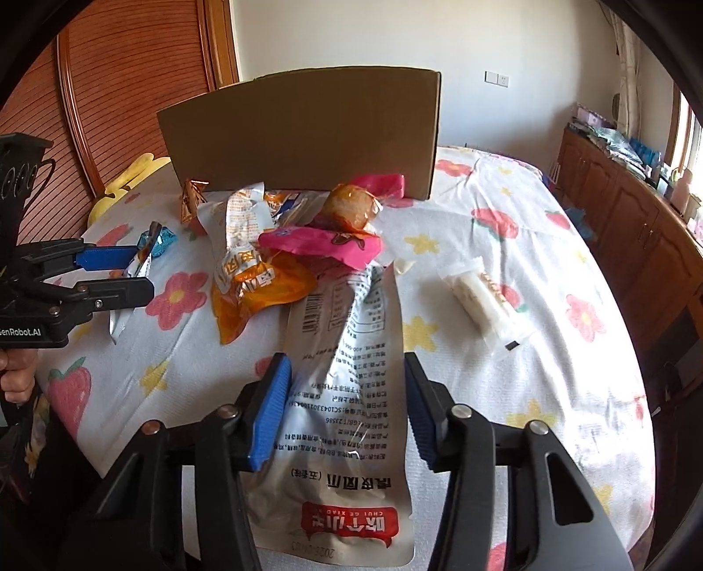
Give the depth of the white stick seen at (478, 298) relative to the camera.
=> Depth: 115 mm.
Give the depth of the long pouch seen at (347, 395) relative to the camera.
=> Depth: 93 mm.
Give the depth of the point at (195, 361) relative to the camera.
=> Depth: 110 mm.
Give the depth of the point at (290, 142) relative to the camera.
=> Depth: 178 mm.
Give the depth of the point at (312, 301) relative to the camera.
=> Depth: 123 mm.
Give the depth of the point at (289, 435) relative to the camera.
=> Depth: 83 mm.
